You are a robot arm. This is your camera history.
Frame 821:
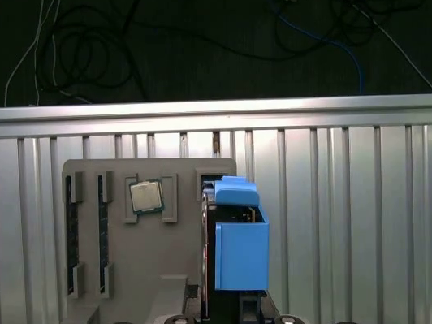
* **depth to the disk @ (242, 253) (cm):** 11
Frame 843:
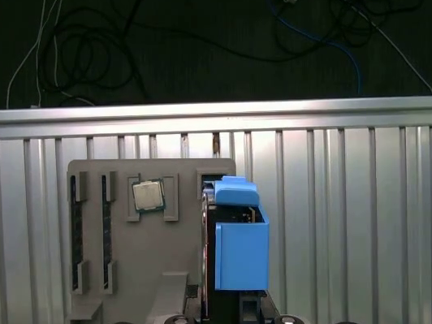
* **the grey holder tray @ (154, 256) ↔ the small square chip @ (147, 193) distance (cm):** 8
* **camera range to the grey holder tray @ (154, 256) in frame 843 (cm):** 39
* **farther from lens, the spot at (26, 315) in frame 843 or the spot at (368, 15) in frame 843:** spot at (368, 15) in frame 843
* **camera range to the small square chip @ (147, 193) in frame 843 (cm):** 38
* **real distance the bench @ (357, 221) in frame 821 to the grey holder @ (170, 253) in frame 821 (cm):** 23
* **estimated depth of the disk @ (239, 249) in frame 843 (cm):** 11
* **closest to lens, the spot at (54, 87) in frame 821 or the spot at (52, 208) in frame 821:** spot at (52, 208) in frame 821
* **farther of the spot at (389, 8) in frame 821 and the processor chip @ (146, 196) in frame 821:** spot at (389, 8) in frame 821
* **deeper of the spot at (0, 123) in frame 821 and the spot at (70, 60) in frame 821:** spot at (70, 60) in frame 821
